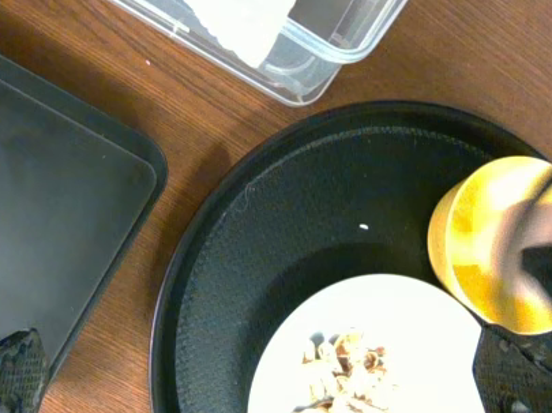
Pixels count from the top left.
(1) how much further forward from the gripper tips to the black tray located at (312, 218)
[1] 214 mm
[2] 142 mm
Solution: [1] 214 mm
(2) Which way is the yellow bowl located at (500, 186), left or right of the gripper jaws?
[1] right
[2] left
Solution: [1] right
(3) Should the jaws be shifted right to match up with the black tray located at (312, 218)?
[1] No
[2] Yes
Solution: [2] Yes
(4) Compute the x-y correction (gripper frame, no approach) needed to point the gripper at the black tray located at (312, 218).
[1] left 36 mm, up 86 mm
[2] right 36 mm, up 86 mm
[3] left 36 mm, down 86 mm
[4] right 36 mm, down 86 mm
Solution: [4] right 36 mm, down 86 mm
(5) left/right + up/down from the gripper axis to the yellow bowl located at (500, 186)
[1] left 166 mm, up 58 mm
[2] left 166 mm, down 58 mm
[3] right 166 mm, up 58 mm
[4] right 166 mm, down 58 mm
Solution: [4] right 166 mm, down 58 mm
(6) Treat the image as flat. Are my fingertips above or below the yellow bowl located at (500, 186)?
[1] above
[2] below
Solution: [2] below
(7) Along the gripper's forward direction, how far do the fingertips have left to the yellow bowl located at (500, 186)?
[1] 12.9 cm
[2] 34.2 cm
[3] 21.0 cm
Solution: [3] 21.0 cm
